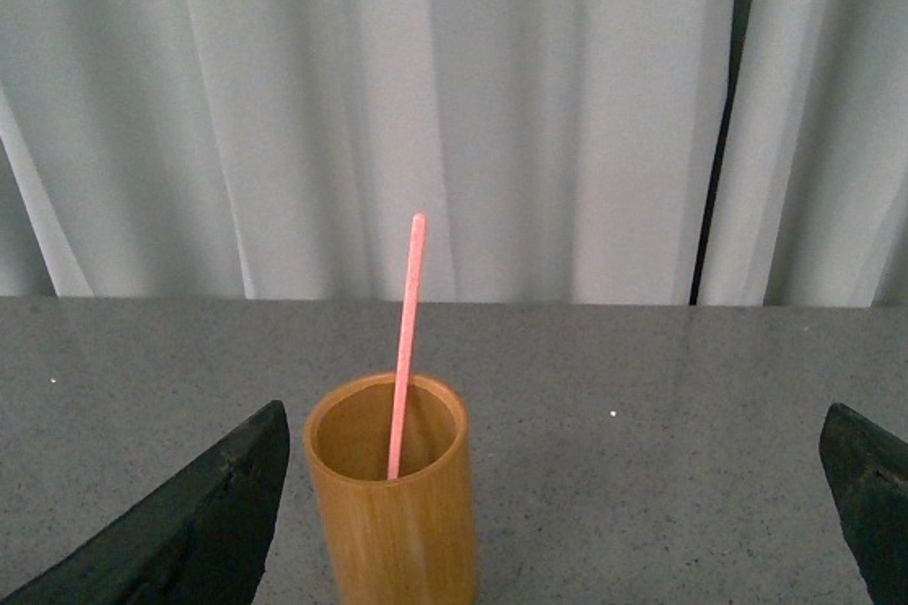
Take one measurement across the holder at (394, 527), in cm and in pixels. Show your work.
Actual size ≈ 7.6 cm
Edges: (320, 516), (473, 506)
Size in the image = sqrt((473 - 320)^2 + (516 - 506)^2) = 153 px
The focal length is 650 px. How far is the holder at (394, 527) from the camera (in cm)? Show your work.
Distance from the camera = focal length * actual size / size in the image = 650 * 7.6 / 153 = 32.3 cm
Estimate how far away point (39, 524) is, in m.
0.428
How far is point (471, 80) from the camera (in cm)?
54.8
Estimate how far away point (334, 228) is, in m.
0.658
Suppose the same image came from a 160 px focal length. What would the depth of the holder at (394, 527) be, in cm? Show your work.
Distance from the camera = focal length * actual size / size in the image = 160 * 7.6 / 153 = 7.9 cm
